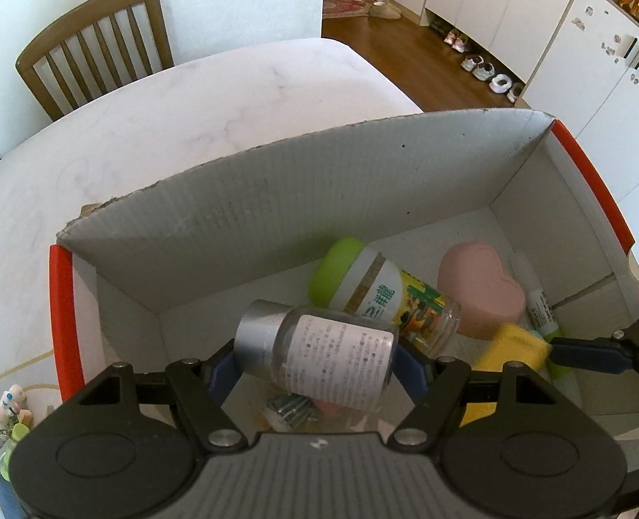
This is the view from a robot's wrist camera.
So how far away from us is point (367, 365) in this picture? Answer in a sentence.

The range from the camera to point (367, 365) is 11.3 cm.

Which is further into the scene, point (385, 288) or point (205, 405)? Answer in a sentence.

Of point (385, 288) and point (205, 405), the one with the larger depth is point (385, 288).

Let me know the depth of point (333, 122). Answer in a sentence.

In camera coordinates, point (333, 122) has a depth of 27.3 cm.

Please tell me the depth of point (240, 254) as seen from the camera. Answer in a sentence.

The distance between the camera and point (240, 254) comes out to 17.0 cm.

